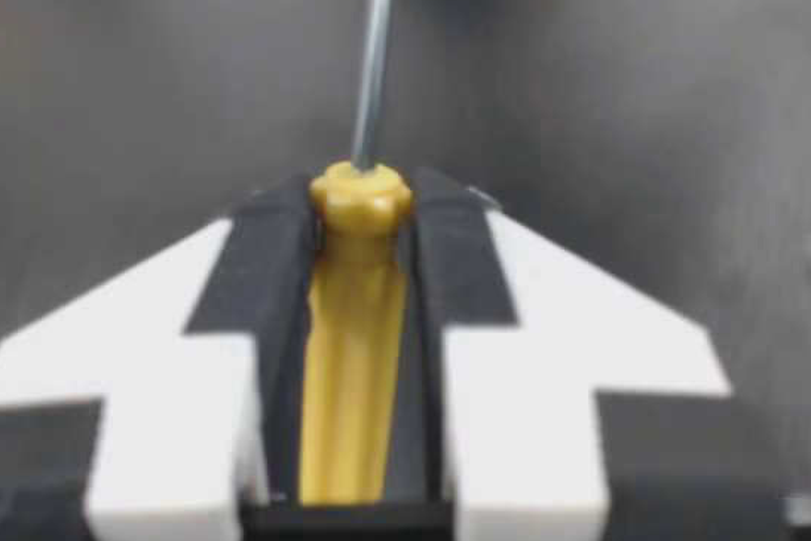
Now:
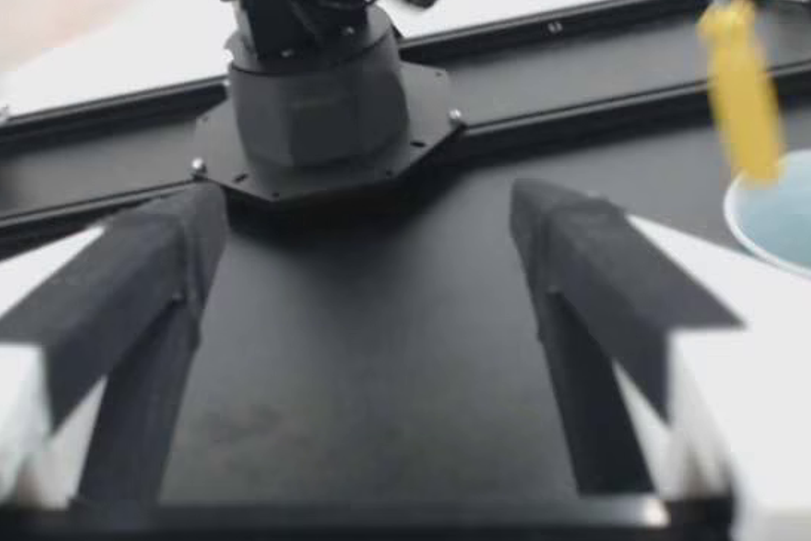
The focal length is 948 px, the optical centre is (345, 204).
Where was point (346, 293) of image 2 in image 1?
out of view
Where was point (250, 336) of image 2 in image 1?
[345, 22]
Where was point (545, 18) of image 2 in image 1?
out of view
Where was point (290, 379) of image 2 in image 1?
[395, 72]
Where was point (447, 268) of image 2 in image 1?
out of view
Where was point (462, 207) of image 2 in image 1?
out of view
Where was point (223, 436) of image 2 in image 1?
[319, 138]
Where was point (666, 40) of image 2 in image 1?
out of view
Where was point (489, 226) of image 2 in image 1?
out of view
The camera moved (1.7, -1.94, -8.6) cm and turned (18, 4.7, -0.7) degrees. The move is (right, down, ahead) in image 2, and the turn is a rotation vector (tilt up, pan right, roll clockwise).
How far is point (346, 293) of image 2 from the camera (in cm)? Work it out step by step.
Same point in image 1: out of view, so can't triangulate
Depth by eye ≈ 57.7 cm
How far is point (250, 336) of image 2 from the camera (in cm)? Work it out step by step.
Same point in image 1: (345, 22)
Lens distortion: small
Corrected for the turn = (345, 22) rotated by (-18, -4.7, 0.7) degrees = (267, 322)
Parallax in x = 267 - 250 = 17 px
Pixels from centre = 267 - 345 = -78 px
Depth = (focal length * move right - pixels from centre * move ahead) / parallax = (948 * 1.7 - (-78) * (-8.6)) / 17 = (1611.6 - 670.8) / 17 = 940.8 / 17 = 55.3 cm
